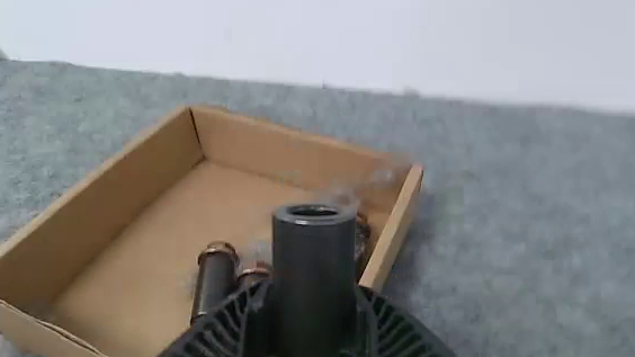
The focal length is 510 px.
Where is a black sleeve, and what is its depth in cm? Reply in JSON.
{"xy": [313, 284], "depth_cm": 11.2}
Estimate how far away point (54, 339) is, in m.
0.199
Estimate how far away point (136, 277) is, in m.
0.260
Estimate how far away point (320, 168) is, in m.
0.293
